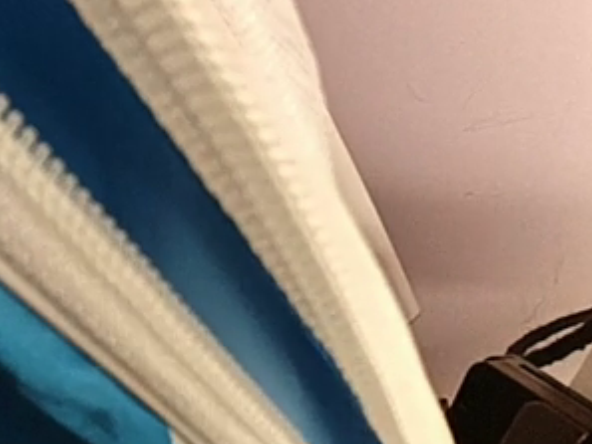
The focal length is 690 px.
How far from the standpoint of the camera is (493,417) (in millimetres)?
184

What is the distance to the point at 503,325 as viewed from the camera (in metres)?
0.728

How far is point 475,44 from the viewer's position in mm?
706

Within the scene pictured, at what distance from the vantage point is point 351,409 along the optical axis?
73 millimetres

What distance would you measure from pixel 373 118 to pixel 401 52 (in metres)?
0.079

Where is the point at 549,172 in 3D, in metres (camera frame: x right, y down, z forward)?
(0.270, -0.051, 0.697)

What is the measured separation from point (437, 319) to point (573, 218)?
0.185 metres

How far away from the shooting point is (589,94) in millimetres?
673

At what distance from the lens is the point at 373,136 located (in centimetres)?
75.3

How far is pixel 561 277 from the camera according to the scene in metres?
0.703

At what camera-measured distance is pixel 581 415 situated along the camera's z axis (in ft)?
0.553

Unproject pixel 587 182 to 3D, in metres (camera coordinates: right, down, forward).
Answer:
(0.310, -0.041, 0.684)

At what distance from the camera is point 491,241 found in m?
0.723

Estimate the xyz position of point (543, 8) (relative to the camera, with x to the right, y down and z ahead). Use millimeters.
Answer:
(269, -221, 678)

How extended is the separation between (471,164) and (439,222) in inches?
2.80
